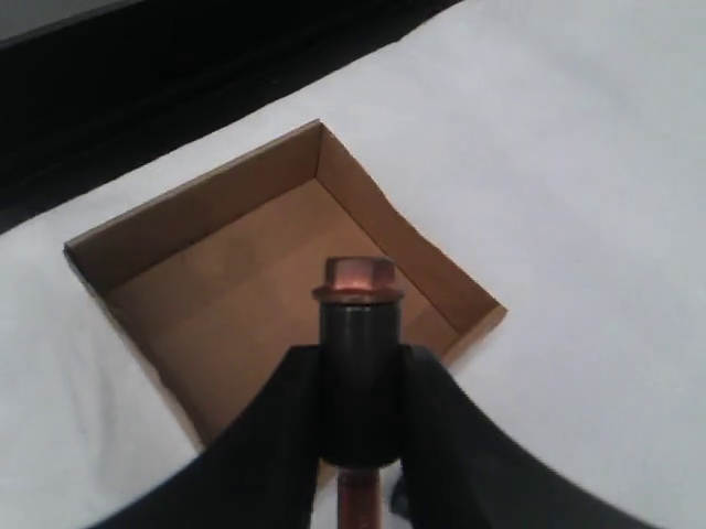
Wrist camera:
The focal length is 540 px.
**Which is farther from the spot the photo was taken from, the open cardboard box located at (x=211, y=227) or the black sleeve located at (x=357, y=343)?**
That would be the open cardboard box.

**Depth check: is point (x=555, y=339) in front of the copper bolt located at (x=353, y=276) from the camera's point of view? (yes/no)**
No

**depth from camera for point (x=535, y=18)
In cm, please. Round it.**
Maybe 47 cm.

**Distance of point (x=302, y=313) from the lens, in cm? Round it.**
I'd estimate 29 cm.

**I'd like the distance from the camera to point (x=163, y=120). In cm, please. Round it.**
That's 35 cm.

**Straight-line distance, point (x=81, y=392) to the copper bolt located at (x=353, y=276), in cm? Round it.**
The distance is about 21 cm.

